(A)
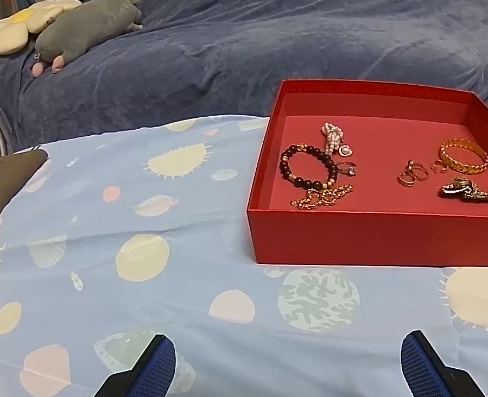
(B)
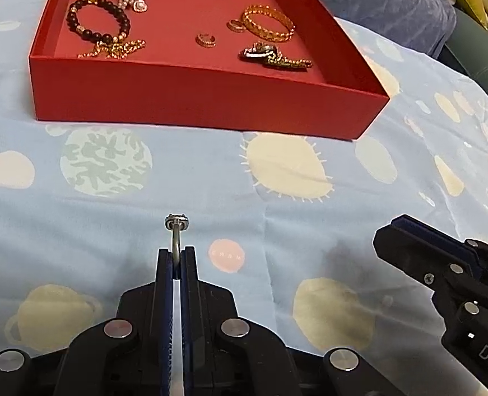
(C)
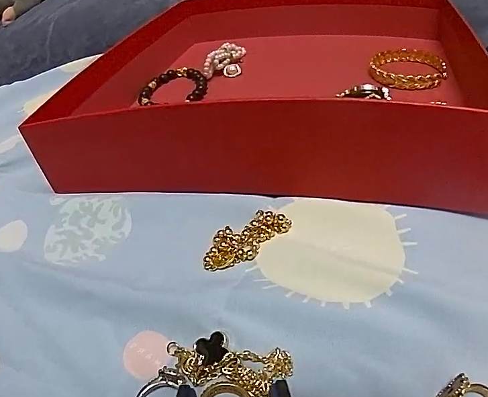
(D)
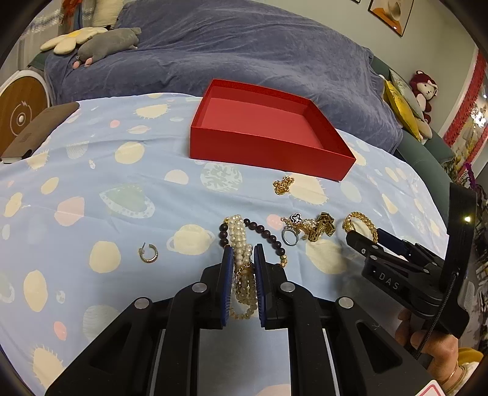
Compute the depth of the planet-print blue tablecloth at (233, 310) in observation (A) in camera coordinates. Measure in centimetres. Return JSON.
{"result_cm": 20.4}
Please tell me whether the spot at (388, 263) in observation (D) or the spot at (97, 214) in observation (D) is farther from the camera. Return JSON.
{"result": "spot at (97, 214) in observation (D)"}
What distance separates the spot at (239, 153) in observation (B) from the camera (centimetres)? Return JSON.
{"result_cm": 22.1}
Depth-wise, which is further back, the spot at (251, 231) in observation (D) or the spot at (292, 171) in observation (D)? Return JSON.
{"result": "spot at (292, 171) in observation (D)"}
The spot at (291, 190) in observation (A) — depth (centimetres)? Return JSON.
{"result_cm": 29.1}
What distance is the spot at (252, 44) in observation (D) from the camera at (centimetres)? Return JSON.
{"result_cm": 82.5}
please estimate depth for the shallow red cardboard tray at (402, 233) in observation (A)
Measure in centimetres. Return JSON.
{"result_cm": 19.2}
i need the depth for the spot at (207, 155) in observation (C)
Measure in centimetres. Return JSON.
{"result_cm": 18.4}
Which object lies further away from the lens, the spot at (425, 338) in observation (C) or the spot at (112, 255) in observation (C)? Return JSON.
{"result": "spot at (112, 255) in observation (C)"}
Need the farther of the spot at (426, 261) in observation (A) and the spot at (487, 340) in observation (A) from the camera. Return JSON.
{"result": "spot at (426, 261) in observation (A)"}
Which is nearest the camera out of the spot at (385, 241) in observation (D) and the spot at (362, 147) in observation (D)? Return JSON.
{"result": "spot at (385, 241) in observation (D)"}
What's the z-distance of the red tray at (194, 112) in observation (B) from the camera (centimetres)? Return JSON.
{"result_cm": 20.5}
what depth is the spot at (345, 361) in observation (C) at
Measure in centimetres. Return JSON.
{"result_cm": 12.3}
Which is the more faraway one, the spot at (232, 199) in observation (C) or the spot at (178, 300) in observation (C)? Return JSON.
{"result": "spot at (232, 199) in observation (C)"}
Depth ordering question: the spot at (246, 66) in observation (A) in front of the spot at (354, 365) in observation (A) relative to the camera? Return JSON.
{"result": false}
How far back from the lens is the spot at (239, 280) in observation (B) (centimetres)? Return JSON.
{"result_cm": 17.7}
